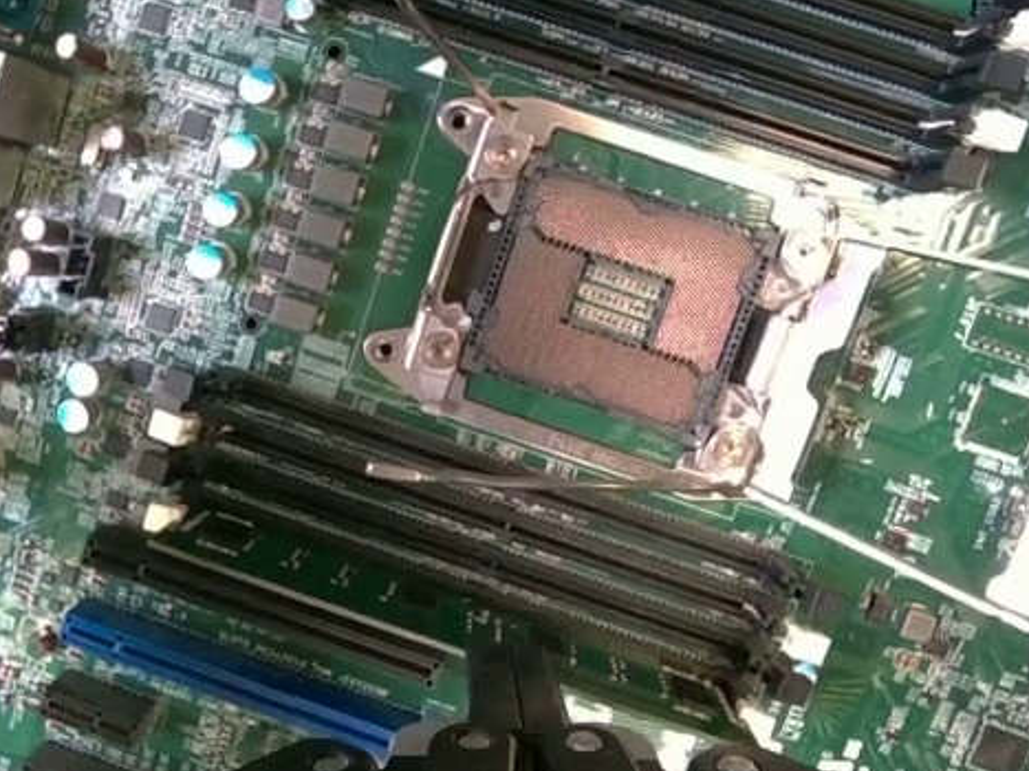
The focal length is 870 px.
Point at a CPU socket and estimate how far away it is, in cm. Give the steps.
Position in the image: (624, 296)
Opposite edges: (441, 241), (812, 363)
Size in pixels = √((812 - 441)² + (363 - 241)²) = 391 px
Actual size ≈ 8.6 cm
Distance = focal length · actual size / size in pixels = 870 · 8.6 / 391 = 19.1 cm
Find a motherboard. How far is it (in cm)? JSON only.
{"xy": [692, 360], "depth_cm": 19.9}
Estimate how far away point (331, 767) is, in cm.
9.9
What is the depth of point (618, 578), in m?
0.207
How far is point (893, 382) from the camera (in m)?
0.199
